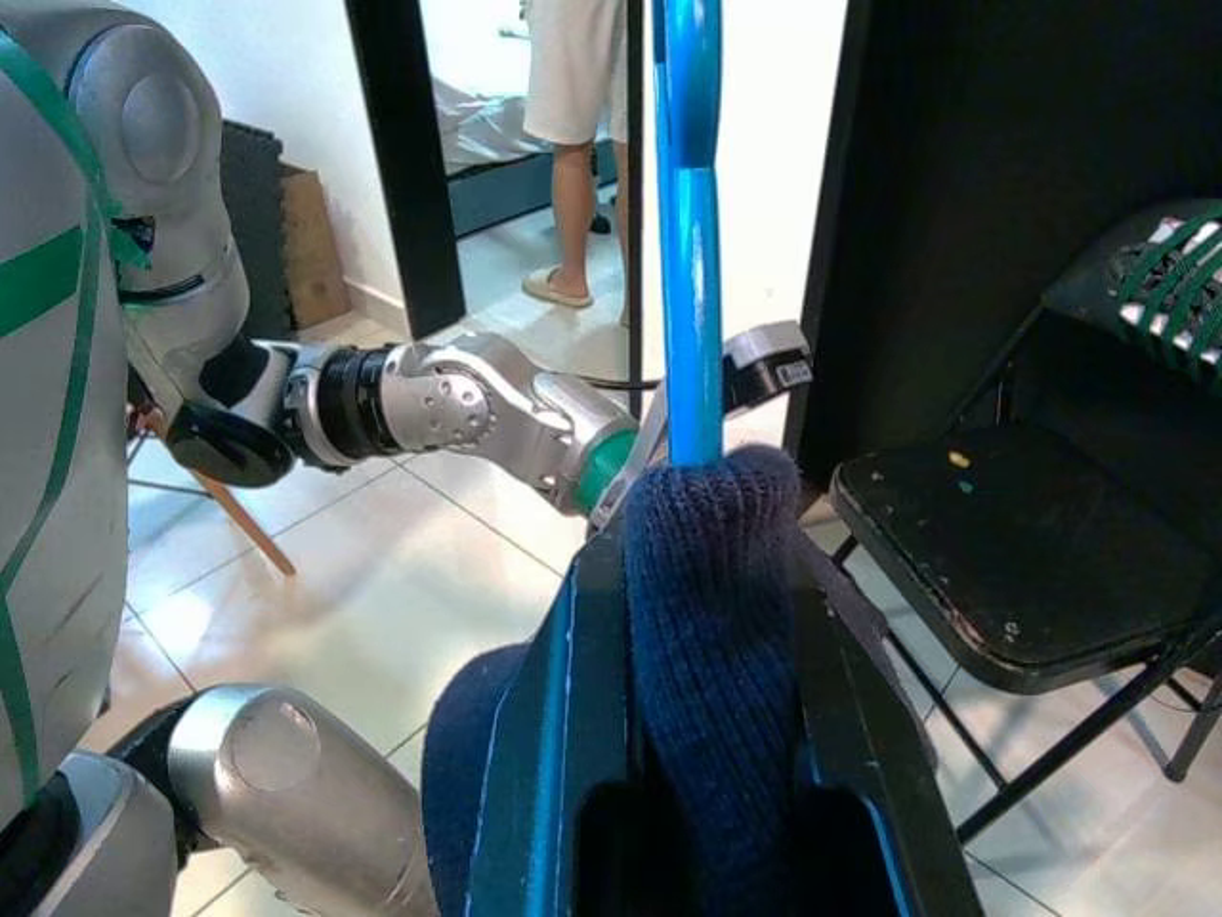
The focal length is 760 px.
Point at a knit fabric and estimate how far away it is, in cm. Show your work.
Location: (711, 530)
Opposite edges: (634, 682), (795, 682)
Apparent span = 795 - 634 = 161 px
Actual span: about 1.5 cm
Distance from the camera = focal length * actual span / apparent span = 760 * 1.5 / 161 = 7.1 cm
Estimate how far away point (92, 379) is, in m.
0.24
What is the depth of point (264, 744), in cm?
39.6
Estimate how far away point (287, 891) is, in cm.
42.3
